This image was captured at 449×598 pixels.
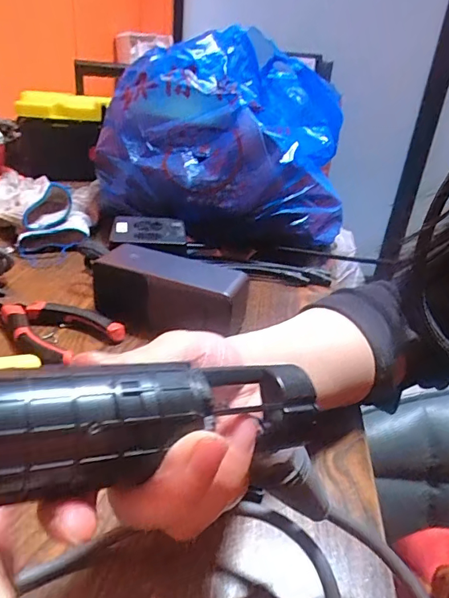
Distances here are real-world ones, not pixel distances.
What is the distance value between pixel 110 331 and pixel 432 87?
5.640 ft

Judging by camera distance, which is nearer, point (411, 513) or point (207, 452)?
point (207, 452)

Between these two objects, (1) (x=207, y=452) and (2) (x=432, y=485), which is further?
(2) (x=432, y=485)

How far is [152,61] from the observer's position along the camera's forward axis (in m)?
0.517

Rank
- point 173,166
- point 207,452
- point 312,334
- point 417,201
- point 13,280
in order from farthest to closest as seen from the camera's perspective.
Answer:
point 417,201 > point 173,166 > point 13,280 > point 312,334 > point 207,452

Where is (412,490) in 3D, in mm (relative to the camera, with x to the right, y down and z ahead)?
(220, 224, 527)

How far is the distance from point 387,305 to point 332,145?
312mm

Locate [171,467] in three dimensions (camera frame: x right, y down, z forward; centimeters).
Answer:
(-1.4, 4.6, 12.3)

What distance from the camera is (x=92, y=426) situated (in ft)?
0.380

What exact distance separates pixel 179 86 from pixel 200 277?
0.863 feet

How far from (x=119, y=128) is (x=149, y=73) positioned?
7.1cm

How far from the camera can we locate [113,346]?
376mm

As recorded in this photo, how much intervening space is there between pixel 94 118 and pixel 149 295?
481mm

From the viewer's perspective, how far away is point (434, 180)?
1.802 metres

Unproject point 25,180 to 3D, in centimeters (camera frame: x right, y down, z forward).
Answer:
(-28.5, -16.9, 64.5)

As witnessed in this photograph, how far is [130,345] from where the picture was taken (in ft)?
1.253

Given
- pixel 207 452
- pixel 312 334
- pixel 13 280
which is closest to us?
pixel 207 452

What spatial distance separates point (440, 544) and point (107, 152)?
21.38 inches

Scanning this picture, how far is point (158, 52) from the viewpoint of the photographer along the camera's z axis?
1.723ft

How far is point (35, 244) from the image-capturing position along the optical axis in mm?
511

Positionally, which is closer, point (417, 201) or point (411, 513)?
point (411, 513)

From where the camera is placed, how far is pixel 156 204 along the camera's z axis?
0.514 metres

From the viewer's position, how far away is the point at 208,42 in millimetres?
529
